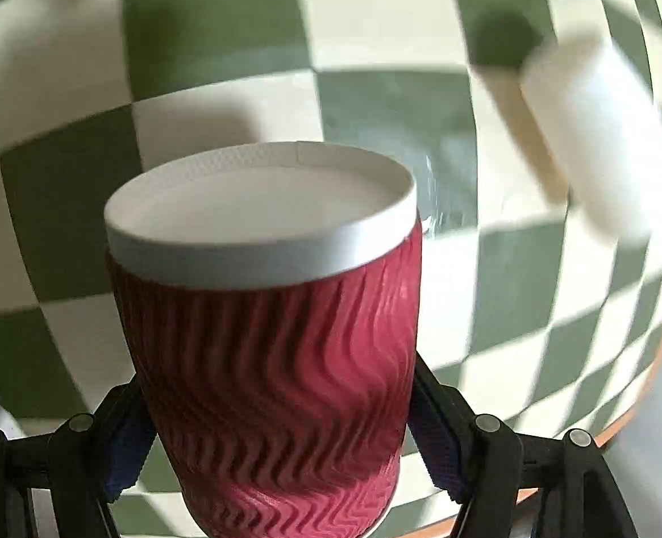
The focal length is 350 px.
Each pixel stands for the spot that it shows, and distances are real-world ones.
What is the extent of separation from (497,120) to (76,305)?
9.64 inches

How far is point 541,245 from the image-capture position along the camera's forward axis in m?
0.198

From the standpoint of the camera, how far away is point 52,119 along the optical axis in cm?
11.3

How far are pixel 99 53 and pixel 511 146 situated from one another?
21.3 cm

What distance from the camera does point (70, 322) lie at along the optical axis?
0.150 m

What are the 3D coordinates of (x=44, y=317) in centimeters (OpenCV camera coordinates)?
(-15.7, 2.9, 14.5)

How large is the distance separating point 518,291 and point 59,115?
27.7cm

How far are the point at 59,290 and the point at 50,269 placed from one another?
0.042 ft

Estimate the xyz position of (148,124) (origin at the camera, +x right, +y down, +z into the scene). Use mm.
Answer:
(-77, -63, 127)

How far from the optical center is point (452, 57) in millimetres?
144

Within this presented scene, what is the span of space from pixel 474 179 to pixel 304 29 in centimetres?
11.2

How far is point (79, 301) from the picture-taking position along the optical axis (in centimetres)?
14.7

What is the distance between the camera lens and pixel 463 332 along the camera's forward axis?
20.8 cm

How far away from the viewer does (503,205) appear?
18.0 cm

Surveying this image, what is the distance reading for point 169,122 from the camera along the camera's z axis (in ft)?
0.425

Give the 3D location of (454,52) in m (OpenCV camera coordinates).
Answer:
(0.066, -0.106, 0.144)

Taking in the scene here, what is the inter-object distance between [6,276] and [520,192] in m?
0.298

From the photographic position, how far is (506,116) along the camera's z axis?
16.1 cm
